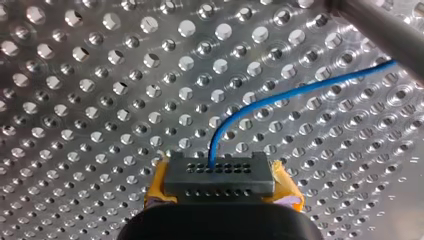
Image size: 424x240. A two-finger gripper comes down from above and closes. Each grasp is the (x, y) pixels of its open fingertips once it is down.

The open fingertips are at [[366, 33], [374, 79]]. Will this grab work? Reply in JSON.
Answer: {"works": false, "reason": "blocked"}

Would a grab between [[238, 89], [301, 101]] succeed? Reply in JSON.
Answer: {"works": false, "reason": "slips"}

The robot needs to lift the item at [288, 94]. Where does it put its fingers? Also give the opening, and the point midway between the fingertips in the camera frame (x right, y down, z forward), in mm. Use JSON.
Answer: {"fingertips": [[281, 70], [292, 109]], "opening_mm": 29, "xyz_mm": [44, -23, 181]}

